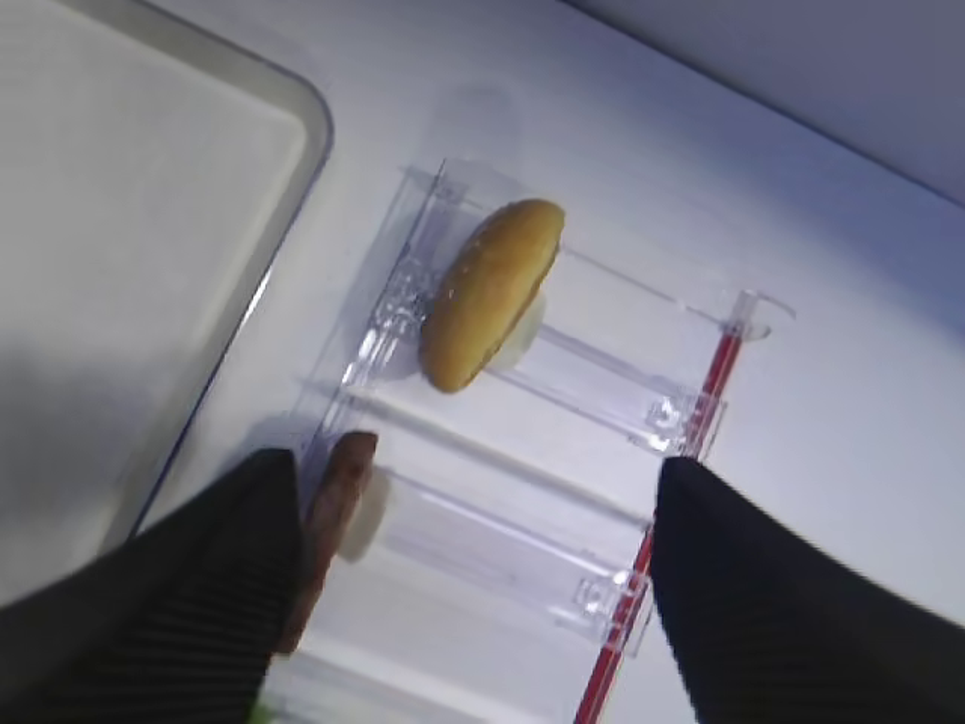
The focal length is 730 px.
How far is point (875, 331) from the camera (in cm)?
40.2
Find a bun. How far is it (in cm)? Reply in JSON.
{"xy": [498, 272], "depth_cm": 28.2}
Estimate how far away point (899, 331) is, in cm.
40.4
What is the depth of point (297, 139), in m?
0.362
